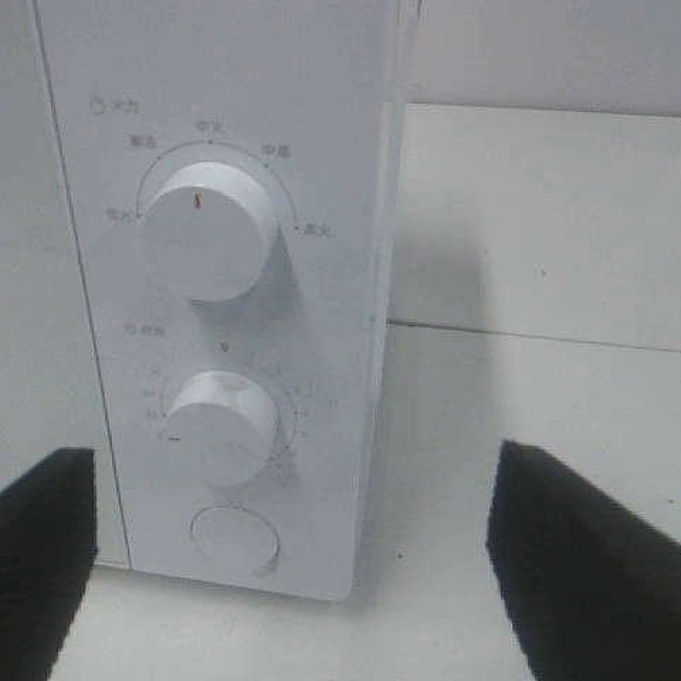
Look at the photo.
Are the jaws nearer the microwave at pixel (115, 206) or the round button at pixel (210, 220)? It would be the round button.
